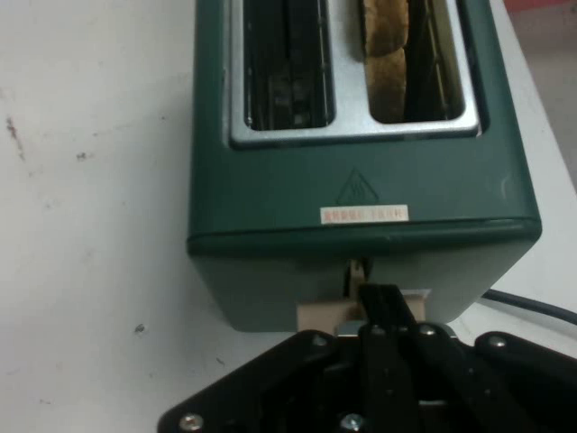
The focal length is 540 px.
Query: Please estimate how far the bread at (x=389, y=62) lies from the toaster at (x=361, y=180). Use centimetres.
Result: 5.1
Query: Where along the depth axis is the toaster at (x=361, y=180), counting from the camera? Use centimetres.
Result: 19.6
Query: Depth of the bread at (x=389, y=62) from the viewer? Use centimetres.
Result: 21.2
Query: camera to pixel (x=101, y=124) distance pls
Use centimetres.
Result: 40.6
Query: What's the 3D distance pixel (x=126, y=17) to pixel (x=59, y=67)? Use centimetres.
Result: 6.8
